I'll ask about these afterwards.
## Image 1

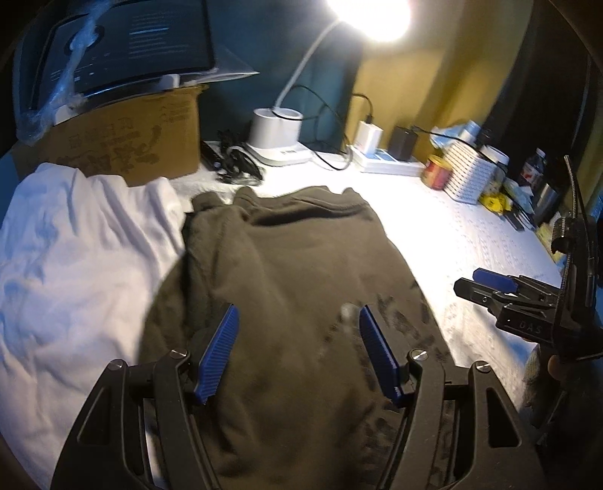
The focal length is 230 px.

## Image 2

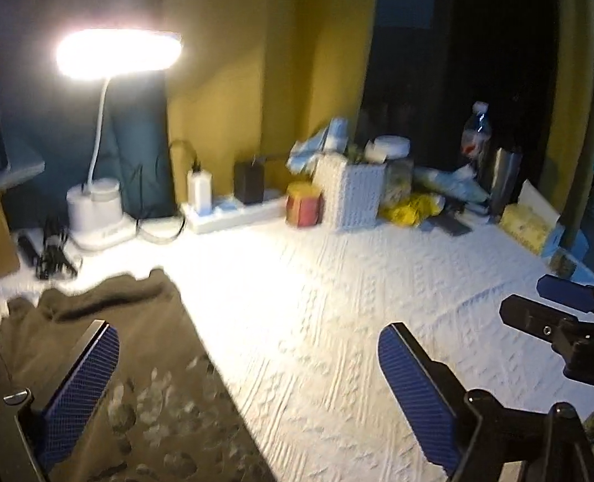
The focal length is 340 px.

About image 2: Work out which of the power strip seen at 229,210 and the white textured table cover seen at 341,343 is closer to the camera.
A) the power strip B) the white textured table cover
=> B)
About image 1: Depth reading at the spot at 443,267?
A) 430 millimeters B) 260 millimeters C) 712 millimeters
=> B)
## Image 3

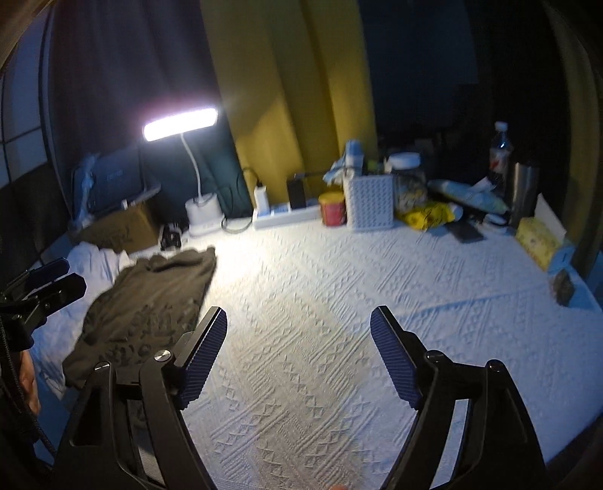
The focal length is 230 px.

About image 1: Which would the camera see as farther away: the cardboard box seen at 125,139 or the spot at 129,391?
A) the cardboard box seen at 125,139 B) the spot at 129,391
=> A)
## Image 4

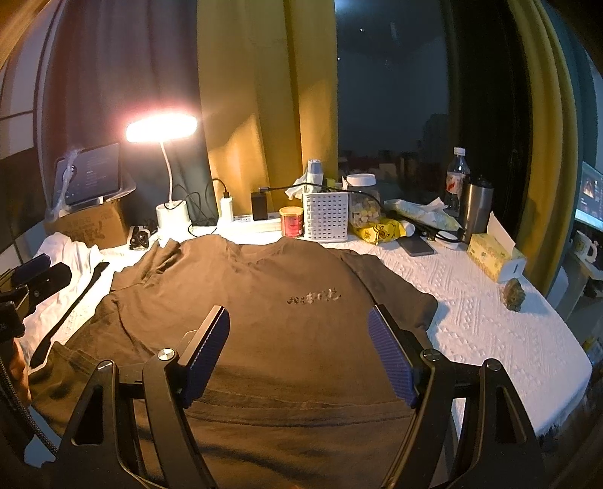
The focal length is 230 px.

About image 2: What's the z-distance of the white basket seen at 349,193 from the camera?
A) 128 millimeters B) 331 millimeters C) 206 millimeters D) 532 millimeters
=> D)
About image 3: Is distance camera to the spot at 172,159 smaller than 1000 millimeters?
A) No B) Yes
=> B)
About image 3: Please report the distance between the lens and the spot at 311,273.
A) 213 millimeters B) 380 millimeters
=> B)
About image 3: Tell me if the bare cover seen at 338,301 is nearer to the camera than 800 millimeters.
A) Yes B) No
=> A)
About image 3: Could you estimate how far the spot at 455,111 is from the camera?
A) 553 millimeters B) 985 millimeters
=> A)
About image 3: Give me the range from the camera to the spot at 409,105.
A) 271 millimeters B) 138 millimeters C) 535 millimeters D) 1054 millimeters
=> C)
